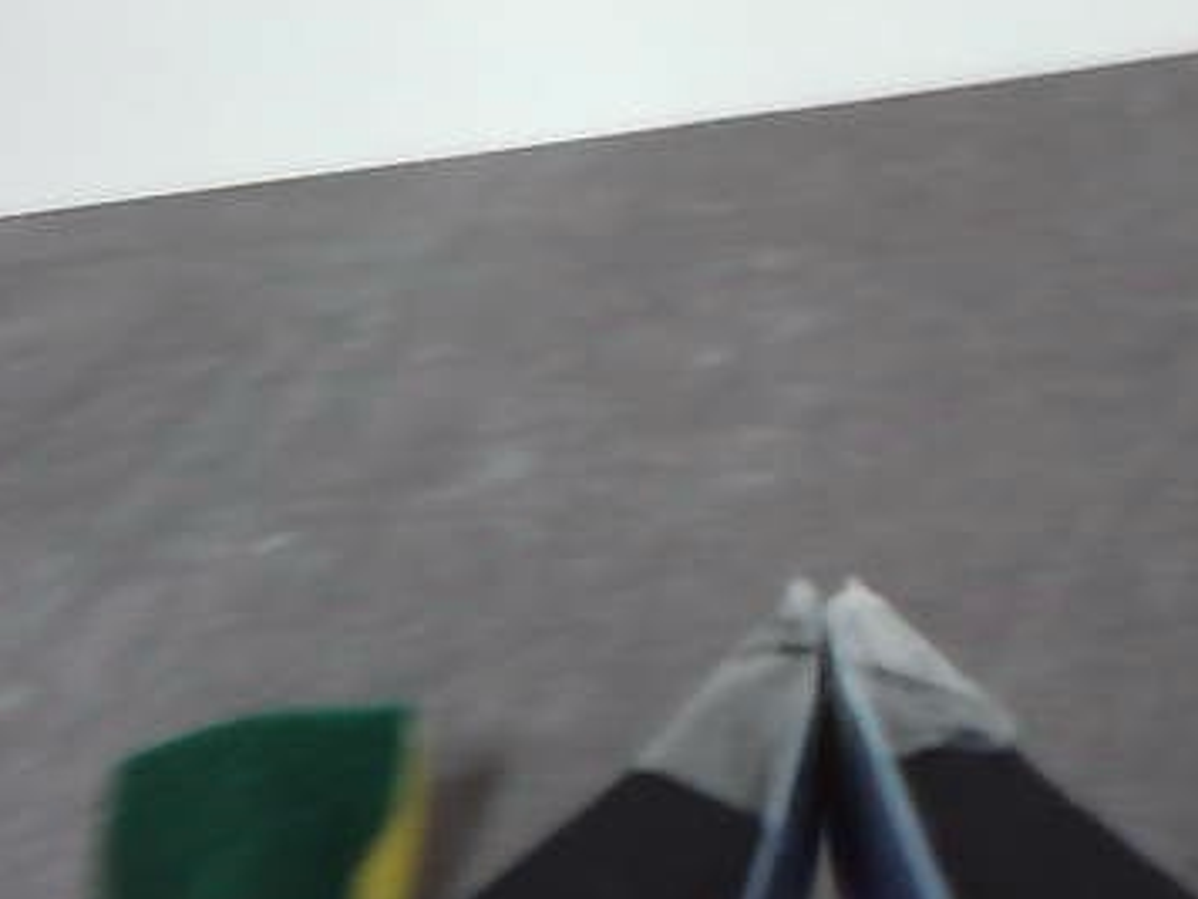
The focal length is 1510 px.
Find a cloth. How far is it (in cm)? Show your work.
Location: (270, 809)
Opposite edges: (104, 818), (430, 812)
Apparent size = √((430 - 104)² + (818 - 812)²) = 326 px
Physical size ≈ 6.8 cm
Distance = focal length · physical size / apparent size = 1510 · 6.8 / 326 = 31.5 cm
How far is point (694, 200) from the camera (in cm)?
69.4
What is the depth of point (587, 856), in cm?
8.6
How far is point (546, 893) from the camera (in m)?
0.082
